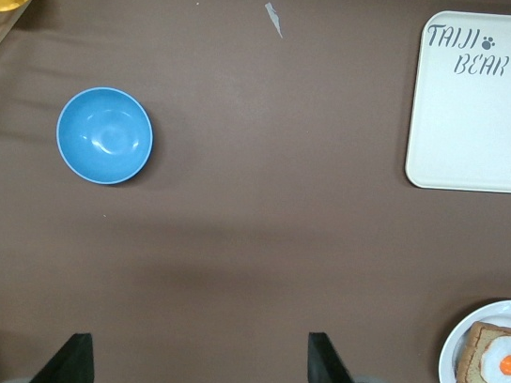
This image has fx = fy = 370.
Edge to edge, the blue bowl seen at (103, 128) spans 133 millimeters.
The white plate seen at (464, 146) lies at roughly 569 millimeters from the camera.
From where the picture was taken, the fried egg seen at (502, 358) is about 585 millimeters away.
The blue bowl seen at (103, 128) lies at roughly 545 millimeters from the camera.
